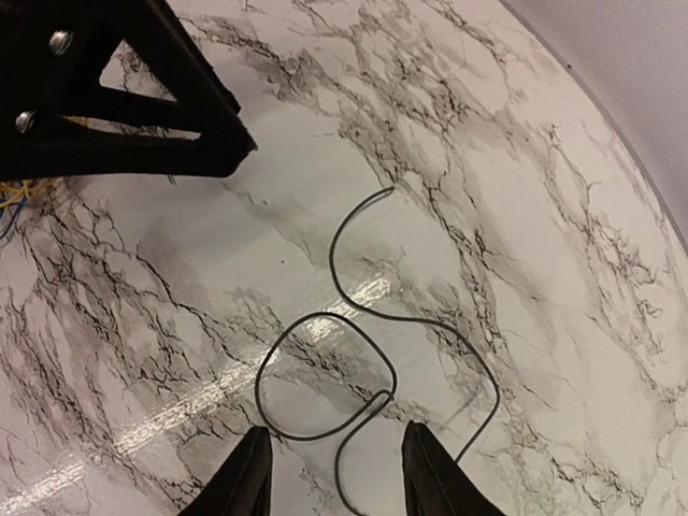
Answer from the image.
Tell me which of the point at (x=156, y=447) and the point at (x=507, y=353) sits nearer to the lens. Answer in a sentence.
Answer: In this photo, of the point at (x=156, y=447) and the point at (x=507, y=353), the one closer to the camera is the point at (x=156, y=447).
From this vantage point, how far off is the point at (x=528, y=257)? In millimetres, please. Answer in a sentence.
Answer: The point at (x=528, y=257) sits 205mm from the camera.
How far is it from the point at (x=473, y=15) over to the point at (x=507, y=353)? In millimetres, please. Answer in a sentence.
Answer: The distance separating the point at (x=473, y=15) and the point at (x=507, y=353) is roughly 270mm.
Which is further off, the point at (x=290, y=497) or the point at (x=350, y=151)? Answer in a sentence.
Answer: Between the point at (x=290, y=497) and the point at (x=350, y=151), the object deeper in the scene is the point at (x=350, y=151).
